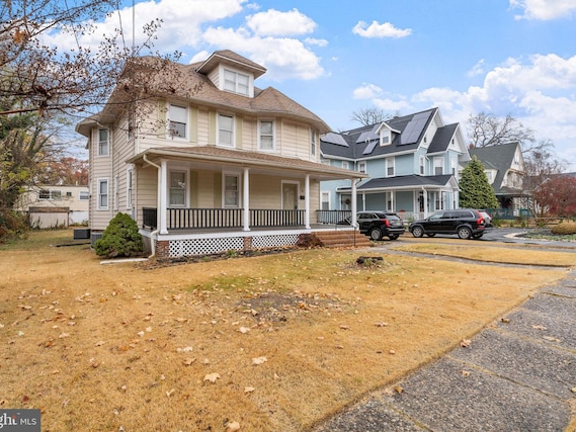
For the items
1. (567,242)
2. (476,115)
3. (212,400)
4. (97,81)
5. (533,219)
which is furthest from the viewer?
(476,115)

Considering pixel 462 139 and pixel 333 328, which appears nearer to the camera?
pixel 333 328

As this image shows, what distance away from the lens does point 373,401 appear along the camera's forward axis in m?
2.56

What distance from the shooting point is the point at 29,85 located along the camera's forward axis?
11.5 ft

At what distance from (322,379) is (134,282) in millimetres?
5794

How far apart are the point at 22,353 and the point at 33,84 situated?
295 centimetres

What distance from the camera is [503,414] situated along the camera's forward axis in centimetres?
238

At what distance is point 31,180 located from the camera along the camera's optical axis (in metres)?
18.0

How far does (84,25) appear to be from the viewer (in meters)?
3.71

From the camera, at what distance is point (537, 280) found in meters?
6.86

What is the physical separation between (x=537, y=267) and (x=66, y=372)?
1092 cm

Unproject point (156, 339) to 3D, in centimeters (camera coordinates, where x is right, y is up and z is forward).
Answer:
(-165, -155, 391)

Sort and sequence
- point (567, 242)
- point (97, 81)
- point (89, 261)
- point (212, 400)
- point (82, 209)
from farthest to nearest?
point (82, 209) > point (567, 242) > point (89, 261) > point (97, 81) > point (212, 400)

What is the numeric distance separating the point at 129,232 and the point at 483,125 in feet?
172

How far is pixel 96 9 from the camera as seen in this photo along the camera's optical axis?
3619mm

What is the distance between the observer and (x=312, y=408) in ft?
8.06

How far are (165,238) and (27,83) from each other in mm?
7200

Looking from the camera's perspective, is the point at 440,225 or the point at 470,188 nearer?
the point at 440,225

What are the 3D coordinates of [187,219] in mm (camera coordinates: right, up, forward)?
(-4008, -119, 12451)

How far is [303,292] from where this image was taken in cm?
606

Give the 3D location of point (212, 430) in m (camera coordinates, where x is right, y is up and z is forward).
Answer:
(-0.55, -1.55, 2.24)

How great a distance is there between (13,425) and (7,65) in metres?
3.75

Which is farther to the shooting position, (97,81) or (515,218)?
(515,218)
